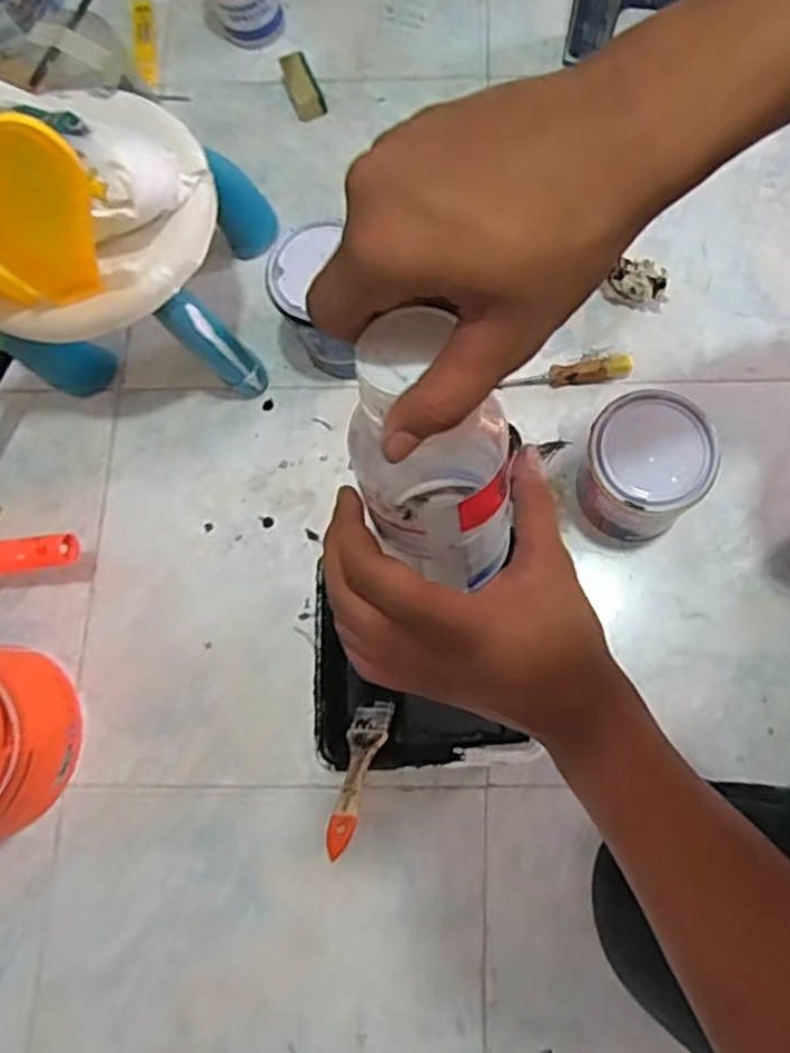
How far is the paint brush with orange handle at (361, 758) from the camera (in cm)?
60.0
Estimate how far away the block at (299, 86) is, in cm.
85.3
